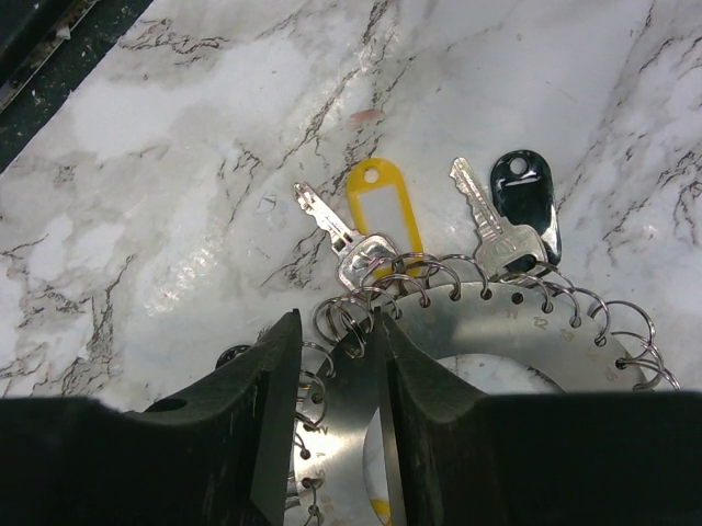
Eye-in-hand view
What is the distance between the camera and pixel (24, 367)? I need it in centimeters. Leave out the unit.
17.1

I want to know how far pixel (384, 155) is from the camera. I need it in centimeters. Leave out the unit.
16.5

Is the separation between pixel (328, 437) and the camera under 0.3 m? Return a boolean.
True

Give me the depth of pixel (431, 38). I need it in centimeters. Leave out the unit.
16.3

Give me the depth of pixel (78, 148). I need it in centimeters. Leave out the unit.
16.7

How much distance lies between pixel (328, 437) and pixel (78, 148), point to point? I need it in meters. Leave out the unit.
0.150

